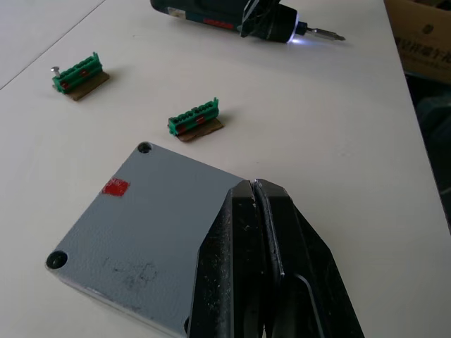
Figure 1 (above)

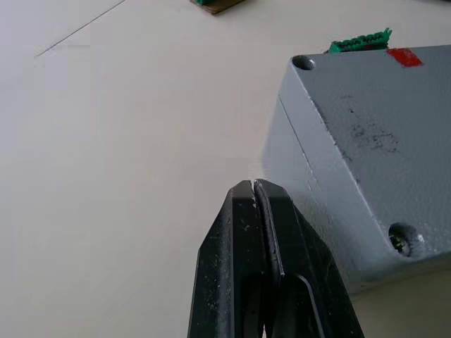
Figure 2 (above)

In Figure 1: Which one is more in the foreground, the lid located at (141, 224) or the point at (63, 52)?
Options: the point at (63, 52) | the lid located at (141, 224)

the lid located at (141, 224)

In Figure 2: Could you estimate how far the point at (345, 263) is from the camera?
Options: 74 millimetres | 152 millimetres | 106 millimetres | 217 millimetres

74 millimetres

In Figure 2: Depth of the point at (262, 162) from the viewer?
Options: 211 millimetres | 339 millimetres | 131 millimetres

131 millimetres

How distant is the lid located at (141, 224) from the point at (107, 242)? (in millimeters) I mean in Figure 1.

15 millimetres

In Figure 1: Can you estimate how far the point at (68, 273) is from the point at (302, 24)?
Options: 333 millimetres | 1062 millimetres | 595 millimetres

333 millimetres

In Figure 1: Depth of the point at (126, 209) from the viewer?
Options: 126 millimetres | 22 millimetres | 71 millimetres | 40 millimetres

126 millimetres

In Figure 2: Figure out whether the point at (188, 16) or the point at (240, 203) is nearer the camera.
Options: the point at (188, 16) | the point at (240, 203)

the point at (240, 203)

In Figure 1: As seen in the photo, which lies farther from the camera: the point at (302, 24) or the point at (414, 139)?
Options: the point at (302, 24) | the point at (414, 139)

the point at (302, 24)

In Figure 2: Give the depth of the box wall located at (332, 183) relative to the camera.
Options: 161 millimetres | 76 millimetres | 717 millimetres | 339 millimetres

76 millimetres

